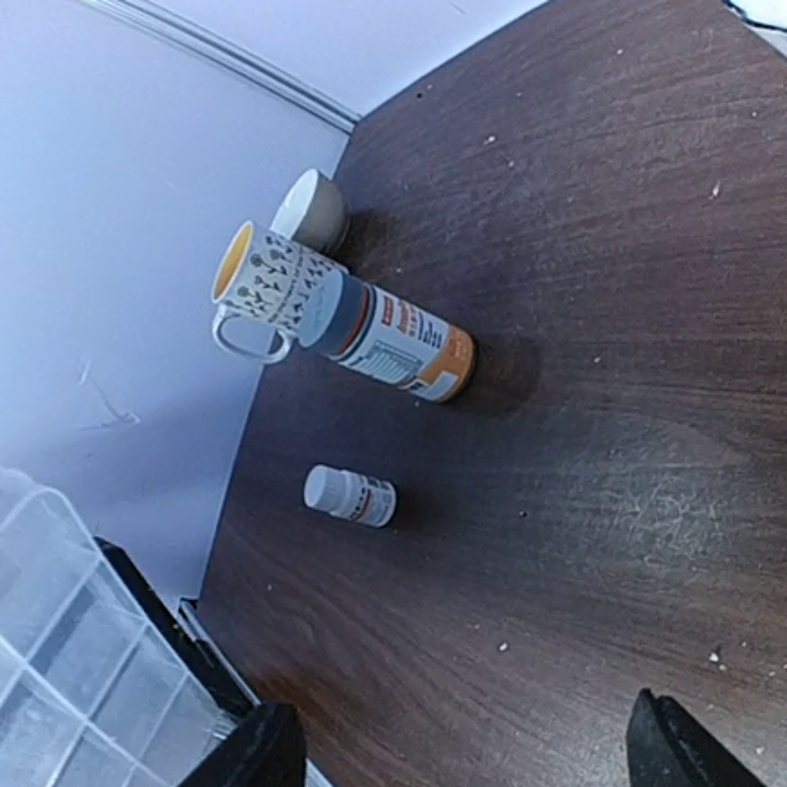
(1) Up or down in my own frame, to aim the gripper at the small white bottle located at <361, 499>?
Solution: Down
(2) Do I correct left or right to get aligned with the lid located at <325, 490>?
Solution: Left
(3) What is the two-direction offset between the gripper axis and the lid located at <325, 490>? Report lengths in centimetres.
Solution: Left 8.8 centimetres / down 12.1 centimetres
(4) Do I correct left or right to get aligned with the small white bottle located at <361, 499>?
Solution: Left
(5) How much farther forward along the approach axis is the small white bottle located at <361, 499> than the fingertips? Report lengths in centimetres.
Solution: 28.6 centimetres
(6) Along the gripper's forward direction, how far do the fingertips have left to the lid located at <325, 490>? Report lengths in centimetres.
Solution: 27.5 centimetres
